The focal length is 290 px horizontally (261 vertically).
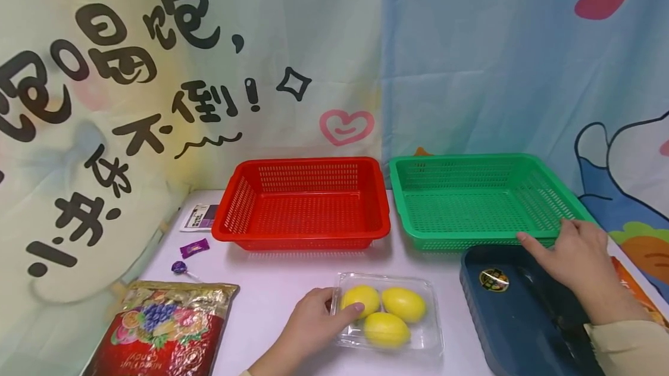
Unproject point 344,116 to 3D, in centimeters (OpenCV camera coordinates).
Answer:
(2.1, -17.1, 63.2)

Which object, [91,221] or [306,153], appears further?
[306,153]

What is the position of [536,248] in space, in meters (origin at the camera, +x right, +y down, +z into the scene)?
(0.324, 0.109, 0.483)

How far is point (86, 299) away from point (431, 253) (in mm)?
639

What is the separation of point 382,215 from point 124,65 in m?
0.53

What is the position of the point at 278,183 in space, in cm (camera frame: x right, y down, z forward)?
(-14.5, -1.4, 75.3)

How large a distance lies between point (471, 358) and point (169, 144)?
0.71m

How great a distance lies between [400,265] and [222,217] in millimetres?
382

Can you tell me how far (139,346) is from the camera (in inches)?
18.01

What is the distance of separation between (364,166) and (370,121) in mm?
123

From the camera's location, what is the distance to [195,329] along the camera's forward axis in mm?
483

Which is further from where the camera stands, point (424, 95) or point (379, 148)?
point (379, 148)

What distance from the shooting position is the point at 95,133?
18.95 inches

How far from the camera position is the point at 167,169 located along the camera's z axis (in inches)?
25.80

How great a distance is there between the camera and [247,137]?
0.67 metres

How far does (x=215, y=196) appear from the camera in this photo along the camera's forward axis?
0.77m

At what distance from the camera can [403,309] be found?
49.5 centimetres

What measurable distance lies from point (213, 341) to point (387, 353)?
283mm

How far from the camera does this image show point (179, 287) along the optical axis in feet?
1.77

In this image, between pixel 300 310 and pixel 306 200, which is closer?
pixel 300 310

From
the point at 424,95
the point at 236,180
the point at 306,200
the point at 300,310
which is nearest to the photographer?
the point at 300,310

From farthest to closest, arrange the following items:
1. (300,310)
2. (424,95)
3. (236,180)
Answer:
(236,180), (424,95), (300,310)

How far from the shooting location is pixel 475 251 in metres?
0.62
